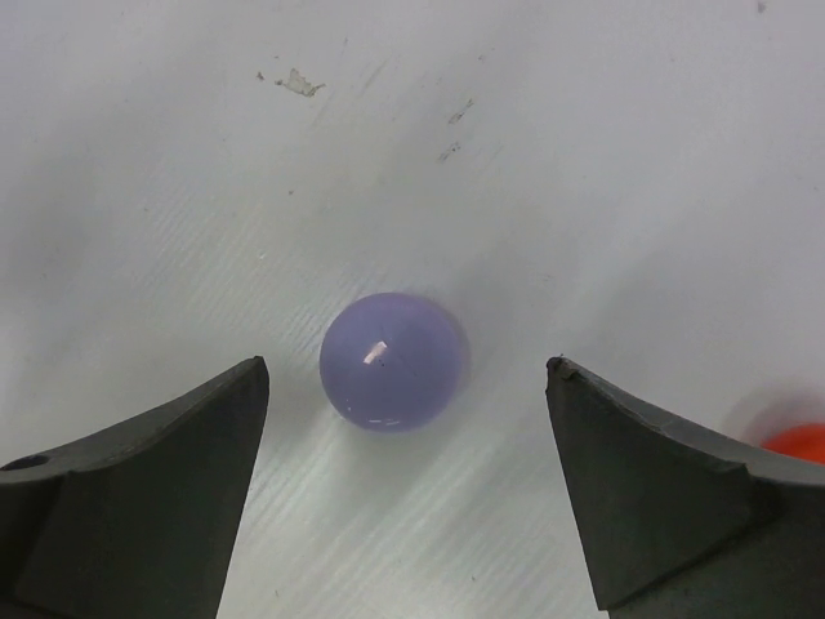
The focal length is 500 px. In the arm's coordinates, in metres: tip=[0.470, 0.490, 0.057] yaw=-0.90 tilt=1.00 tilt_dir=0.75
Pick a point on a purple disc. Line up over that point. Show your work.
Purple disc: at (391, 348)
Going straight down, the gripper lands at: (418, 366)
Gap right in the image ≈ -0.010 m
Gap up in the image ≈ 0.007 m
Image right, in the arm's axes = (cos(yaw), sin(yaw)) = (cos(-0.90), sin(-0.90)) = (0.622, -0.783)
Image up, in the arm's axes = (-sin(yaw), cos(yaw)) = (0.783, 0.622)
Move = gap right × image right + gap up × image up = -0.010 × (0.622, -0.783) + 0.007 × (0.783, 0.622) = (-0.001, 0.012) m
Target = tip + move = (0.470, 0.490) + (-0.001, 0.012) = (0.469, 0.502) m
Distance to move = √((-0.001)² + 0.012²) = 0.012 m
Lined up to begin with (within 0.02 m)? 0.012 < 0.02, so yes
